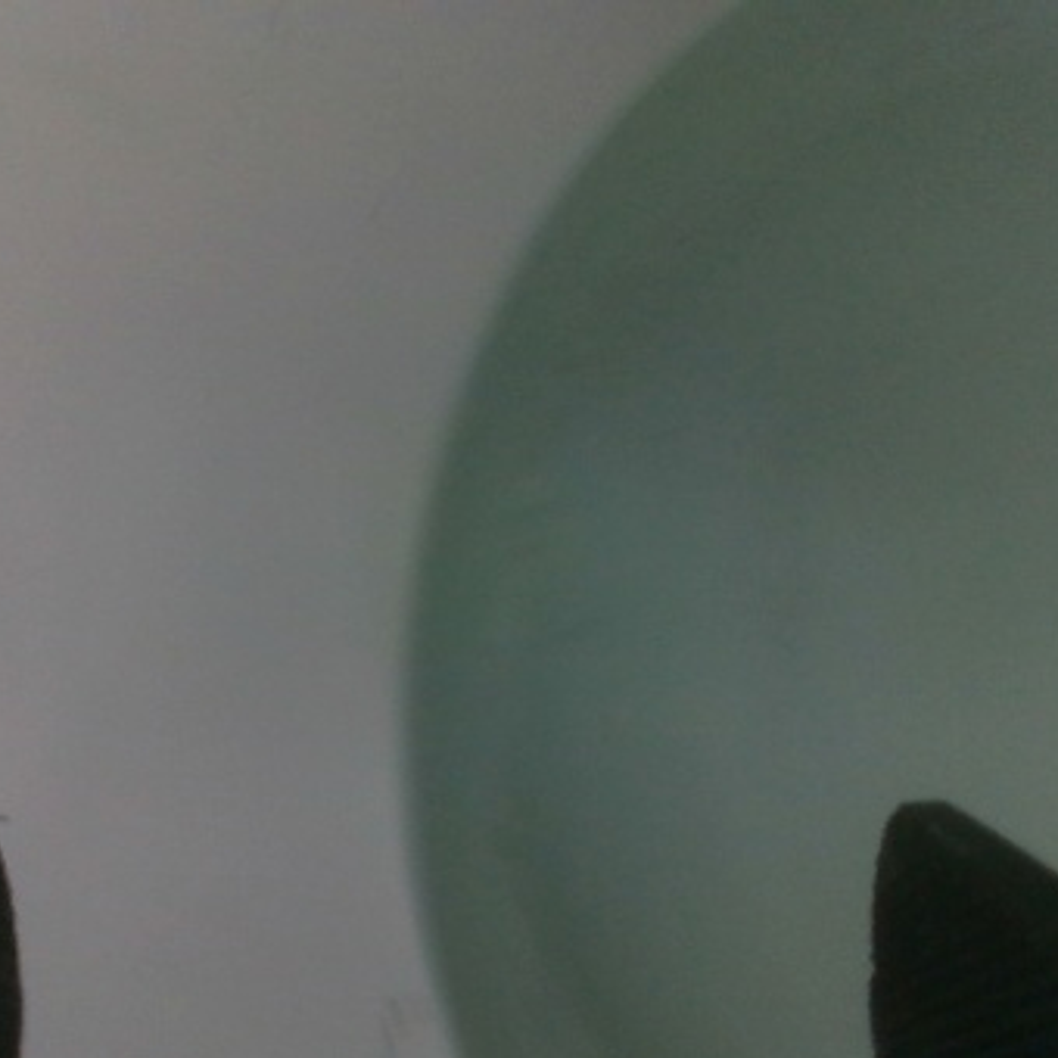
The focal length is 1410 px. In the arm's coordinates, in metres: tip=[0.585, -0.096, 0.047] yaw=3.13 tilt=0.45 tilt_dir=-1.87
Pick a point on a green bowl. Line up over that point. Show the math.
Green bowl: at (931, 468)
Going straight down, the gripper lands at: (404, 843)
Offset right in the picture: about 0.064 m
Offset up in the picture: about 0.040 m
Picture right, in the arm's axes = (cos(yaw), sin(yaw)) = (cos(3.13), sin(3.13)) = (-1.000, 0.012)
Picture up, in the arm's axes = (-sin(yaw), cos(yaw)) = (-0.012, -1.000)
Move = offset right * picture right + offset up * picture up = 0.064 * (-1.000, 0.012) + 0.040 * (-0.012, -1.000) = (-0.064, -0.039) m
New position = tip + move = (0.585, -0.096) + (-0.064, -0.039) = (0.521, -0.135) m
Distance to move = sqrt((-0.064)^2 + (-0.039)^2) = 0.075 m
Lined up before the move (within 0.02 m)? 0.075 >= 0.02, so no
